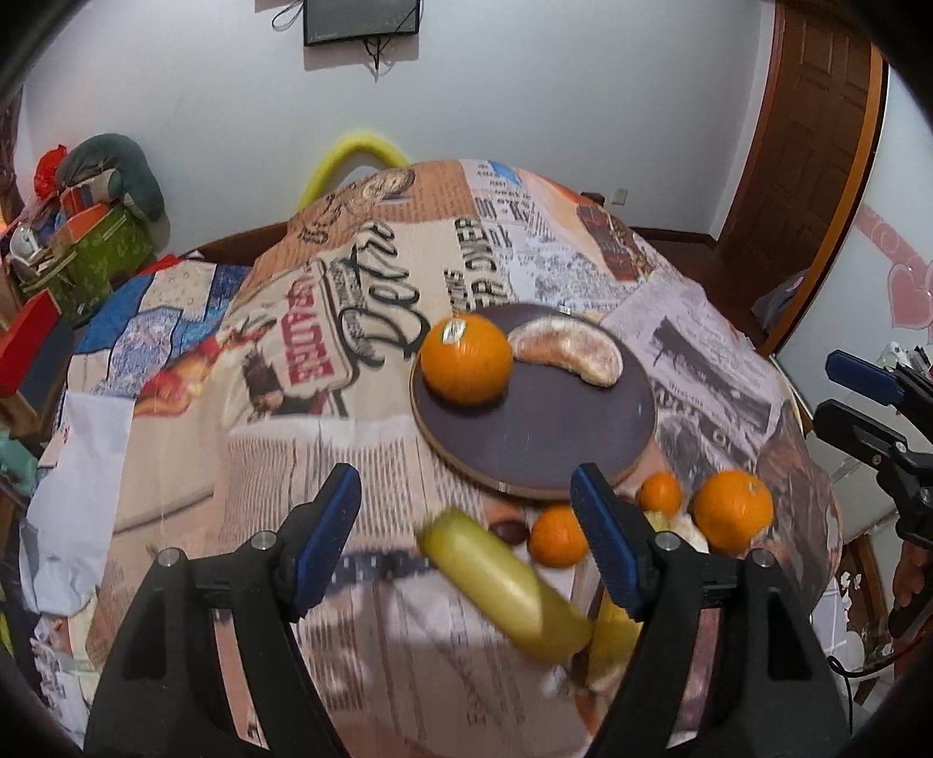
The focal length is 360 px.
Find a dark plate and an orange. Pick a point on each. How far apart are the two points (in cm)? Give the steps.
Dark plate: pixel (523, 446), depth ~ 25.0 cm
Orange: pixel (465, 356), depth ~ 24.0 cm
Offset in the image plane ~ 7.5 cm
Depth offset = 25.0 - 24.0 = 1.0 cm
Straight-line distance = sqrt(offset in the image plane**2 + depth offset**2) = sqrt(7.5**2 + 1.0**2) = 7.6 cm
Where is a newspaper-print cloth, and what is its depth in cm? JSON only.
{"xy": [299, 382], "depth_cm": 26.6}
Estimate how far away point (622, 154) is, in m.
1.384
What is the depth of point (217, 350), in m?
0.292
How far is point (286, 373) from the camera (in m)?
0.274
